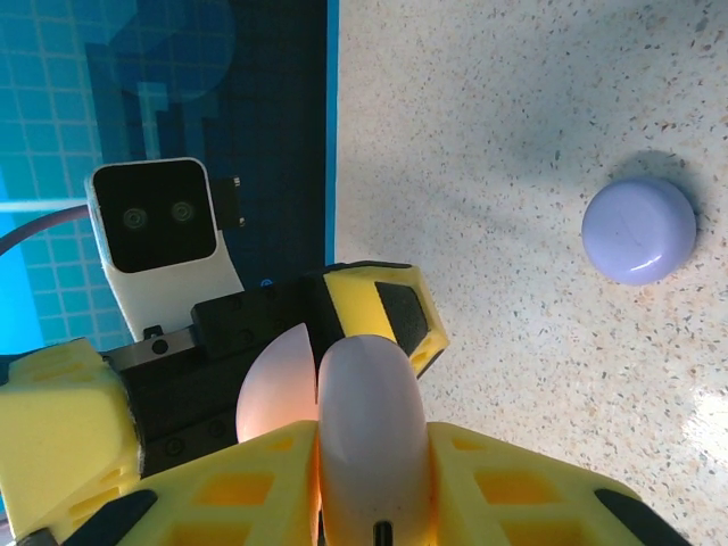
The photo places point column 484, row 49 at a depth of 0.304 metres.
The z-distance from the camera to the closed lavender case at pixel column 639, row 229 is 0.190 metres.
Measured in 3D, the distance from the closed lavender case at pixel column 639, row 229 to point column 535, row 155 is 0.097 metres.
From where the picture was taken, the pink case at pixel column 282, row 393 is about 0.143 metres away.
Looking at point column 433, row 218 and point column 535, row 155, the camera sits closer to point column 535, row 155.
